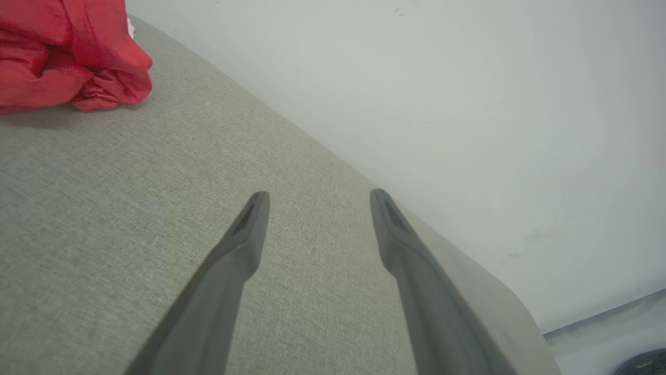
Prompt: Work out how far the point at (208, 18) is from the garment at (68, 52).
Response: 17.4 inches

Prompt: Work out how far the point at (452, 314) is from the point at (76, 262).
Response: 8.2 inches

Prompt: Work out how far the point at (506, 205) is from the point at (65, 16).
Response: 35.4 inches

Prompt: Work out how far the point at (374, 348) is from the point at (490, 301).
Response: 13.9 inches

